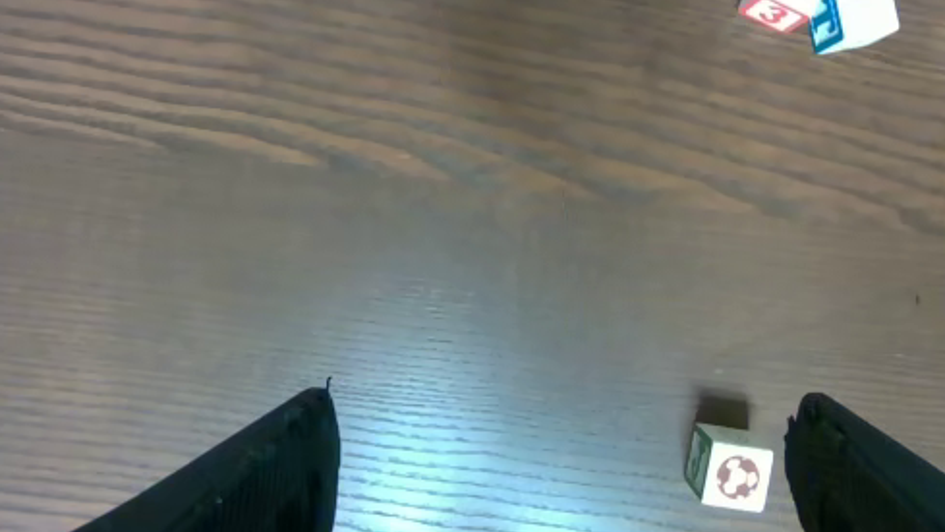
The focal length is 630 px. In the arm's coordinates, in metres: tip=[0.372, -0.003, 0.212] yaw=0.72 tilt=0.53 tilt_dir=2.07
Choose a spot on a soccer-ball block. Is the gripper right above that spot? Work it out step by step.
Soccer-ball block: at (729, 461)
Going straight down, the gripper lands at: (505, 296)
Error right in the image ~ 0.103 m
Error up in the image ~ -0.074 m
Image right, in the arm's axes = (cos(yaw), sin(yaw)) = (cos(0.72), sin(0.72)) = (0.752, 0.659)
Image up, in the arm's axes = (-sin(yaw), cos(yaw)) = (-0.659, 0.752)
Move = error right * image right + error up * image up = 0.103 * (0.752, 0.659) + (-0.074) * (-0.659, 0.752) = (0.126, 0.012) m
New position = tip + move = (0.372, -0.003) + (0.126, 0.012) = (0.498, 0.009) m
Length of the move = sqrt(0.126**2 + 0.012**2) = 0.127 m
Lined up (within 0.02 m)? 0.127 >= 0.02, so no
